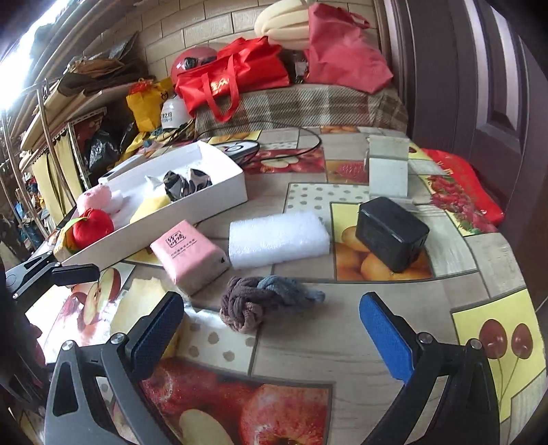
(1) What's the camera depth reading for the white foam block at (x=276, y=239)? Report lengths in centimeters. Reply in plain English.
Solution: The white foam block at (x=276, y=239) has a depth from the camera of 18.7 cm.
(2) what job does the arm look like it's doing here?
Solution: picking up or sorting small tabletop items
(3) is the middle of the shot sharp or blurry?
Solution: mostly sharp
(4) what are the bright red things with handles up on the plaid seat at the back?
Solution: bags
